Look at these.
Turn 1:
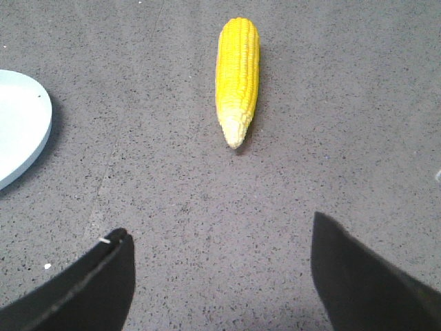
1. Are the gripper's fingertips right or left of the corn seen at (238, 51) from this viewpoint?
Left.
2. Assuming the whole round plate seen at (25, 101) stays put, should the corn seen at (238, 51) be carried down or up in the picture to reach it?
Down.
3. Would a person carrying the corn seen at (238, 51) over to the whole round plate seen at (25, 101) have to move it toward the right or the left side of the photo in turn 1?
Left.
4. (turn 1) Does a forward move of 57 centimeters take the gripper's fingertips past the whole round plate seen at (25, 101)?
Yes.
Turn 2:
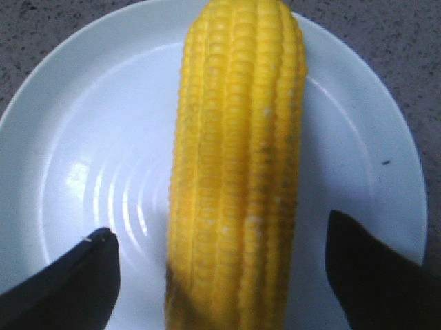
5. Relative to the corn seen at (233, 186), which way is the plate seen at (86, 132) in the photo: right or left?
Left.
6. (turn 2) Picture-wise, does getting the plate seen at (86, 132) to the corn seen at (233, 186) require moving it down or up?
Down.
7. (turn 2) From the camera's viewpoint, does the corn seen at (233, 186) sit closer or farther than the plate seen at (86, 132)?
Closer.
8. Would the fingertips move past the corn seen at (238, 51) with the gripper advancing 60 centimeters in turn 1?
Yes.
